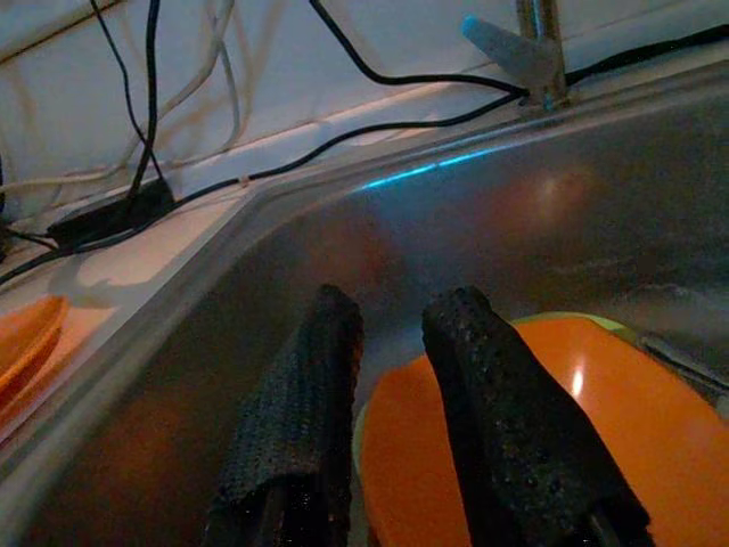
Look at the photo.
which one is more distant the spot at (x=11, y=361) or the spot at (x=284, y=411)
The spot at (x=11, y=361).

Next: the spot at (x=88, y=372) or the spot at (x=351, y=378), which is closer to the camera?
The spot at (x=351, y=378).

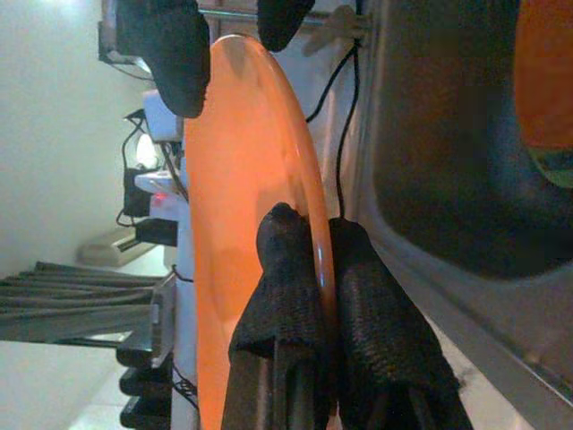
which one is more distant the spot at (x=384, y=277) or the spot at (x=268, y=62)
The spot at (x=268, y=62).

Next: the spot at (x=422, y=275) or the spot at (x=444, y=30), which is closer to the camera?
The spot at (x=422, y=275).

